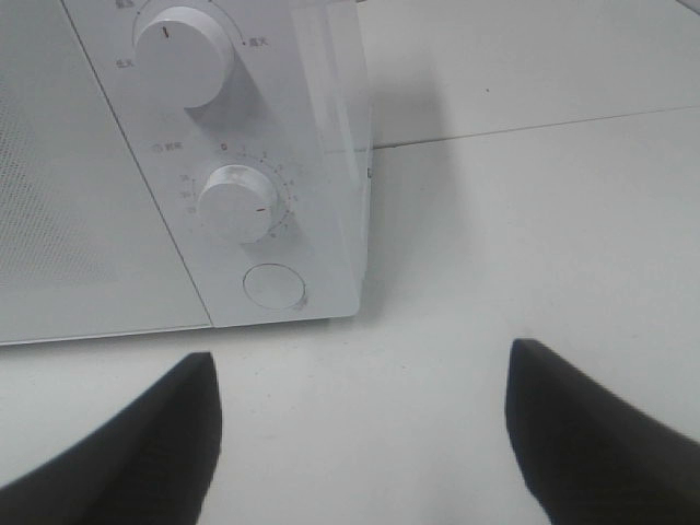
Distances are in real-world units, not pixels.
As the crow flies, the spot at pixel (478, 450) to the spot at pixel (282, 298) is five inches.
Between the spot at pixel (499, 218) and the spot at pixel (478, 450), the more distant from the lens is the spot at pixel (499, 218).
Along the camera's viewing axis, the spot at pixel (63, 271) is thirteen inches out.
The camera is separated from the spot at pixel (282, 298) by thirteen inches.
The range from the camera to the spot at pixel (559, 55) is twenty-seven inches.
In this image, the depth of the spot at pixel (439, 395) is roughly eleven inches.
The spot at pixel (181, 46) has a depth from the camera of nine inches.
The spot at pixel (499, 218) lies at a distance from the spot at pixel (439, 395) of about seven inches.
